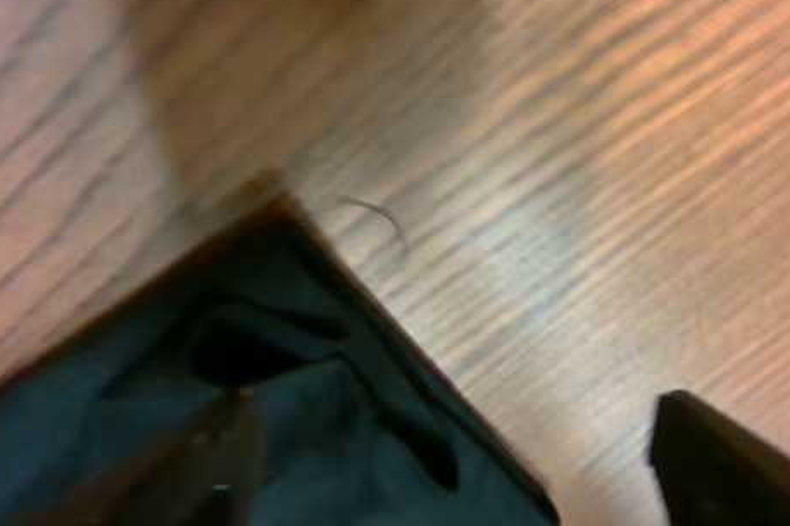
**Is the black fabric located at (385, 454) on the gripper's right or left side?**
Left

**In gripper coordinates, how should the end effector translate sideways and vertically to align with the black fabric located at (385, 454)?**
Left: 0.025 m / down: 0.088 m

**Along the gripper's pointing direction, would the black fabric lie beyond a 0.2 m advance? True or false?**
False

